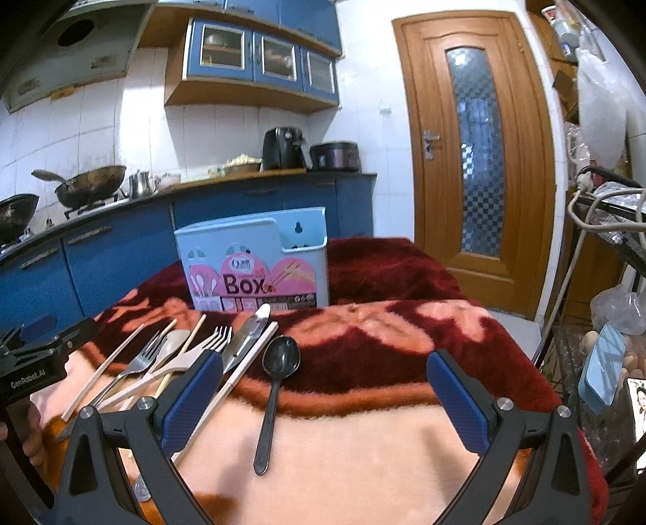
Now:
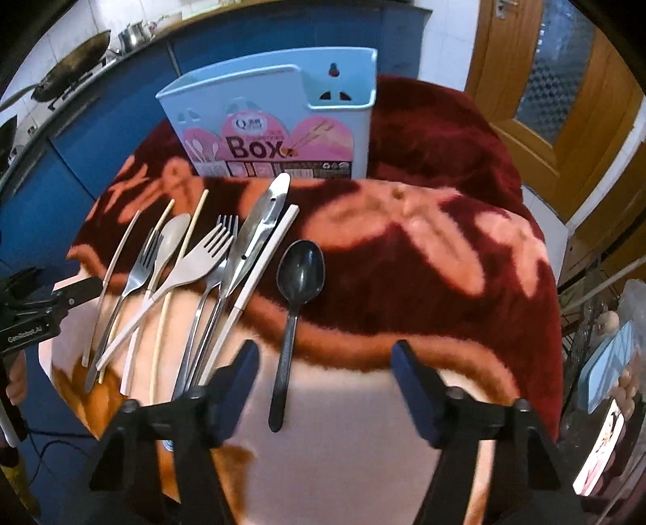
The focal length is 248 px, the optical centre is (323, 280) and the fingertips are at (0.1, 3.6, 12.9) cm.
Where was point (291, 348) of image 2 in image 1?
[274, 407]
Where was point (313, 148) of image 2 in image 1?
[287, 284]
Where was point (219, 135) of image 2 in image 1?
[218, 272]
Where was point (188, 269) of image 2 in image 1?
[187, 360]
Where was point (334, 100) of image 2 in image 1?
[300, 248]
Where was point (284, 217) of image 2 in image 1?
[267, 329]
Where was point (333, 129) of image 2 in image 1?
[300, 267]
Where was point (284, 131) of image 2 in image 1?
[266, 270]
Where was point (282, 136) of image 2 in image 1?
[264, 275]
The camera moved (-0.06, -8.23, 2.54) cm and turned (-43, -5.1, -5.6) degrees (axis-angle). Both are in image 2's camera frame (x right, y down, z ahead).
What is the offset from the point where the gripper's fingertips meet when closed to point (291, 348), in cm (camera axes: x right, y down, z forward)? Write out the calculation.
Match in image 1: (274, 407)
Lens distortion: too large to triangulate
Depth by eye ≈ 14.1 cm
Right of the camera ≈ -1.9 cm
Down from the camera ≈ 4.0 cm
From the fingertips = (right, down, depth) - fingertips = (-1.9, 4.0, 14.1) - (0.1, 3.6, 12.9) = (-2.0, 0.4, 1.2) cm
Between the fingers? maybe
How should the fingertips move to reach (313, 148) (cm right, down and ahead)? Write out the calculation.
Match in image 1: (287, 284)
Lens distortion: too large to triangulate
Depth by eye ≈ 18.2 cm
Right of the camera ≈ -0.8 cm
Down from the camera ≈ -10.7 cm
From the fingertips = (right, down, depth) - fingertips = (-0.8, -10.7, 18.2) - (0.1, 3.6, 12.9) = (-0.9, -14.3, 5.3) cm
Between the fingers? no
